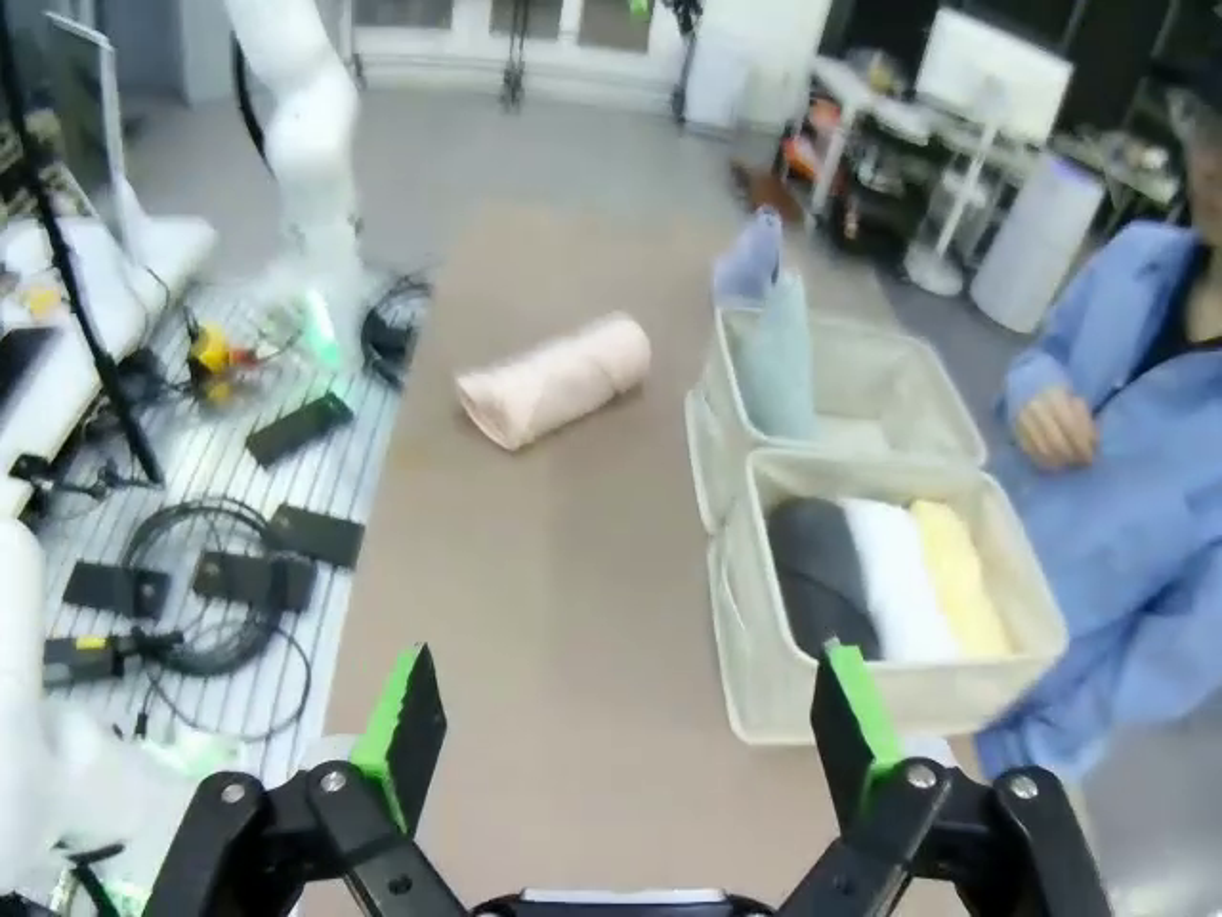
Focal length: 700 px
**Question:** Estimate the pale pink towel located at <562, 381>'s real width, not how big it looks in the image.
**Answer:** 0.091 m

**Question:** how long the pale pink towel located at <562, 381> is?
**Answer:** 0.219 m

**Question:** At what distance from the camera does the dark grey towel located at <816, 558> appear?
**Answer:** 0.614 m

